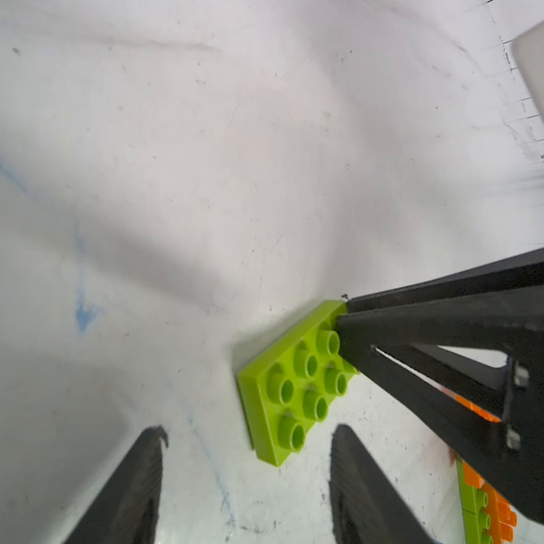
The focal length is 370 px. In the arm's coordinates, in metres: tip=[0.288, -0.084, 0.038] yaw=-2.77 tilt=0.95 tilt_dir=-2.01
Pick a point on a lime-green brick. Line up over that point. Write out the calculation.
Lime-green brick: at (293, 381)
Spot straight below the gripper: (171, 416)
Error right in the picture ≈ 0.041 m
Error up in the picture ≈ 0.004 m
Picture right, in the arm's axes = (cos(yaw), sin(yaw)) = (cos(-2.77), sin(-2.77)) = (-0.932, -0.363)
Picture up, in the arm's axes = (-sin(yaw), cos(yaw)) = (0.363, -0.932)
Move = error right * picture right + error up * picture up = 0.041 * (-0.932, -0.363) + 0.004 * (0.363, -0.932) = (-0.037, -0.019) m
New position = tip + move = (0.288, -0.084) + (-0.037, -0.019) = (0.251, -0.103) m
Distance to move = sqrt((-0.037)^2 + (-0.019)^2) = 0.042 m
Lined up before moving (within 0.02 m)? 0.042 >= 0.02, so no
